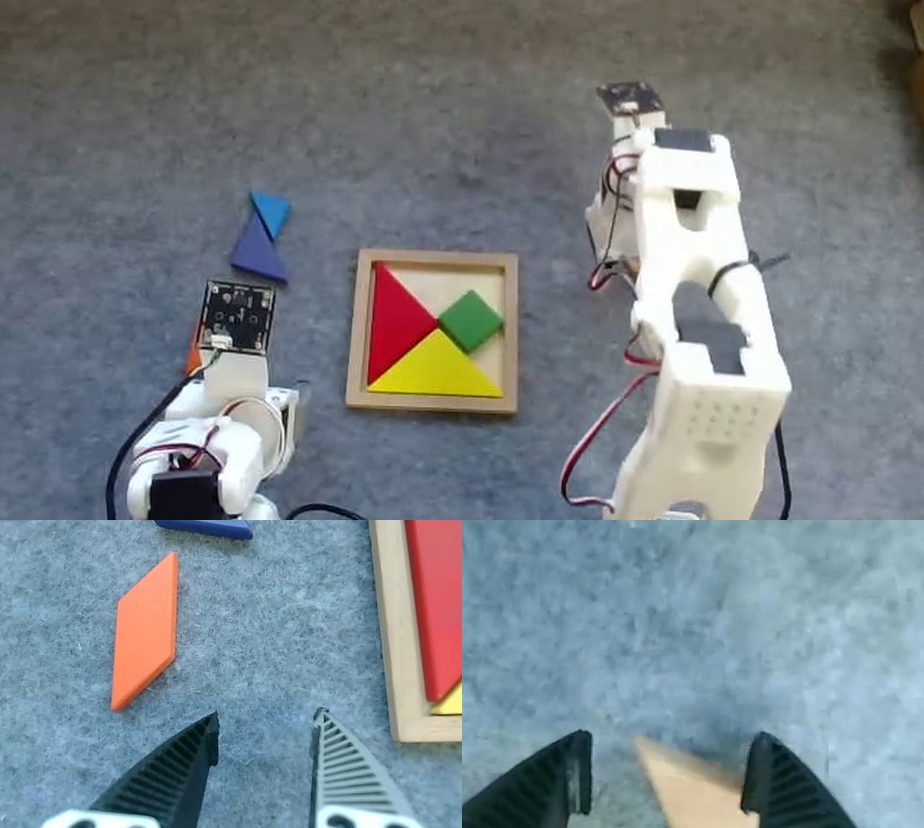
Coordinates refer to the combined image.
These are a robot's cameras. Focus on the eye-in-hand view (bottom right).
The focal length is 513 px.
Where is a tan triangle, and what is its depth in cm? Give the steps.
Position in the image: (700, 805)
Edge pixels: (660, 804), (733, 772)
Apparent size = sqrt((733 - 660)^2 + (804 - 772)^2) = 80 px
Physical size ≈ 2.0 cm
Distance from the camera = focal length * physical size / apparent size = 513 * 2.0 / 80 = 12.8 cm
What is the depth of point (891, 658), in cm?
11.8
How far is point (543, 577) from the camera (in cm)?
11.2
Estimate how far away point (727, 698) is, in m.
0.122
